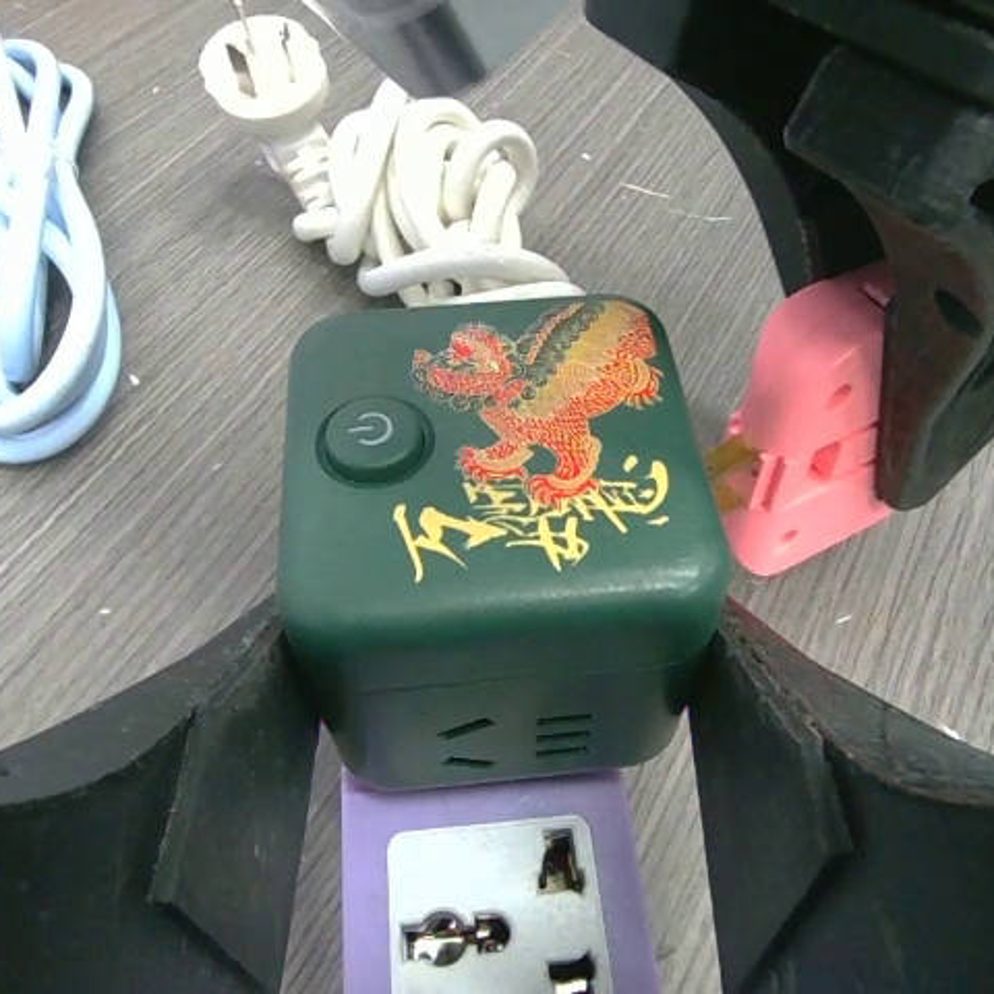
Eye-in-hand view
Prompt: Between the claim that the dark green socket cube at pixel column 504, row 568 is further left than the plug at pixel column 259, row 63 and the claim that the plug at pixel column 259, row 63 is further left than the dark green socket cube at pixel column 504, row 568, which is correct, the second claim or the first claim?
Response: The second claim

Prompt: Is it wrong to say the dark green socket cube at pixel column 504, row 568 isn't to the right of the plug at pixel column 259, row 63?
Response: Yes

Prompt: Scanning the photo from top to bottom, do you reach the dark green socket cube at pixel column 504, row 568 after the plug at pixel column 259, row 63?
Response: Yes

